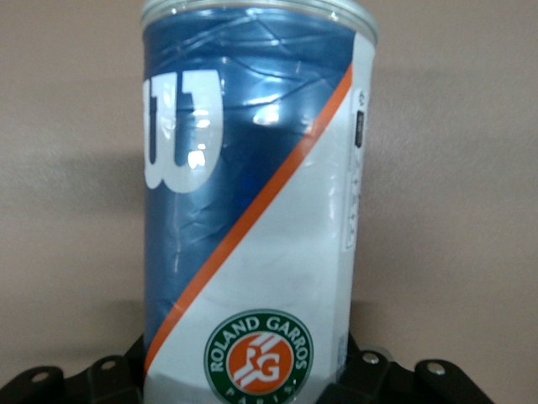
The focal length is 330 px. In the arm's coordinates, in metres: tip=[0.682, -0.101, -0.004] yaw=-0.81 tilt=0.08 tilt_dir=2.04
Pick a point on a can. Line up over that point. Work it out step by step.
Can: at (256, 86)
Going straight down, the gripper lands at: (249, 321)
Offset right in the image ≈ 0.014 m
Offset up in the image ≈ 0.094 m
Image right, in the arm's axes = (cos(yaw), sin(yaw)) = (cos(-0.81), sin(-0.81)) = (0.689, -0.724)
Image up, in the arm's axes = (-sin(yaw), cos(yaw)) = (0.724, 0.689)
Move = offset right × image right + offset up × image up = 0.014 × (0.689, -0.724) + 0.094 × (0.724, 0.689) = (0.078, 0.055) m
Goal = tip + move = (0.682, -0.101) + (0.078, 0.055) = (0.760, -0.046) m
Distance to move = √(0.078² + 0.055²) = 0.095 m
Lined up to begin with (within 0.02 m)? 0.095 ≥ 0.02, so no
